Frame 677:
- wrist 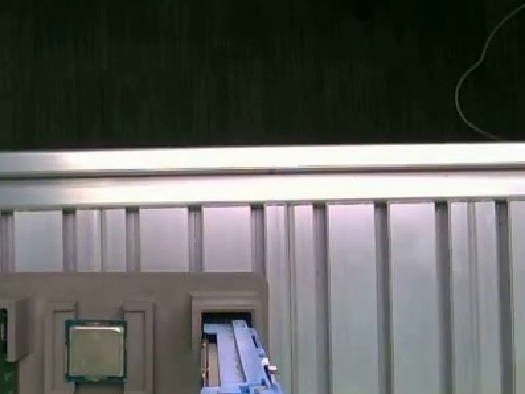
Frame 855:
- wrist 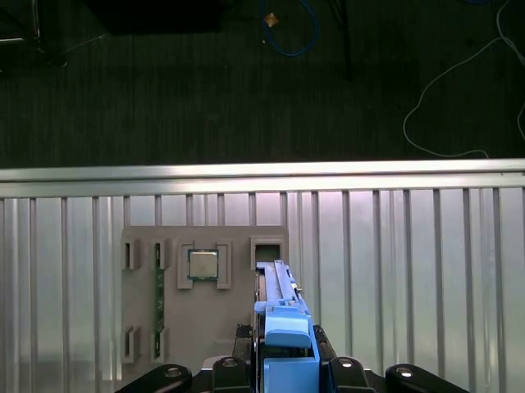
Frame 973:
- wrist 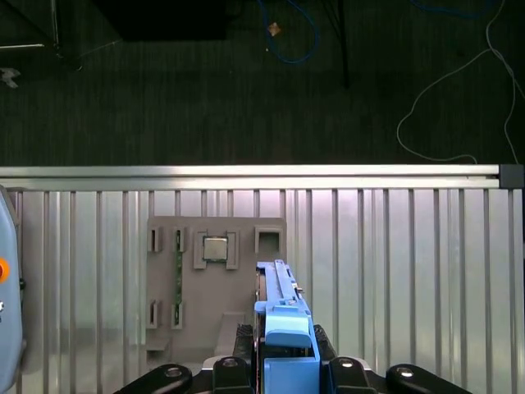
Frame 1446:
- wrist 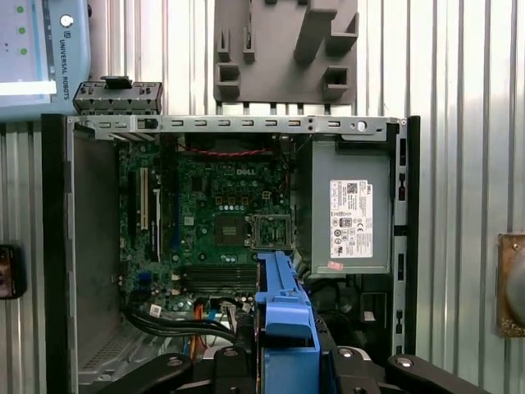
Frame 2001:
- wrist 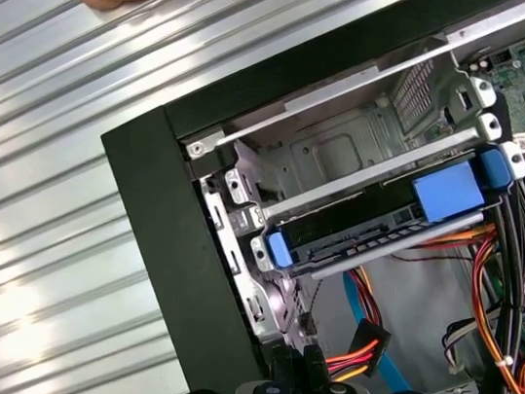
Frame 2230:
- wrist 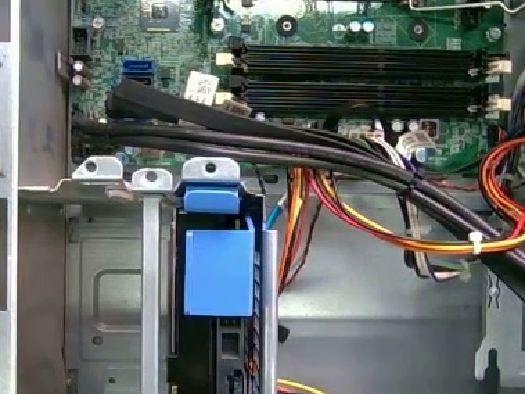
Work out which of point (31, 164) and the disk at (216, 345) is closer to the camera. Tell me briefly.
The disk at (216, 345) is nearer the lens.
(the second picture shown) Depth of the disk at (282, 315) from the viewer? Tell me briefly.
The disk at (282, 315) sits about 12.7 centimeters away.
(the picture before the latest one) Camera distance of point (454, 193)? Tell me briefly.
Depth: 17.2 centimeters.
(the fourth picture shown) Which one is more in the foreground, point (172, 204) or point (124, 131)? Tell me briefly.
Closer: point (124, 131)
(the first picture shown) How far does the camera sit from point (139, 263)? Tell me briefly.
Looks like 32.3 centimeters.
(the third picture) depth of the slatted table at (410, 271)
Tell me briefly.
I'd say 49.7 centimeters.
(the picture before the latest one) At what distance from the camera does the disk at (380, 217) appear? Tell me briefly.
I'd say 18.1 centimeters.
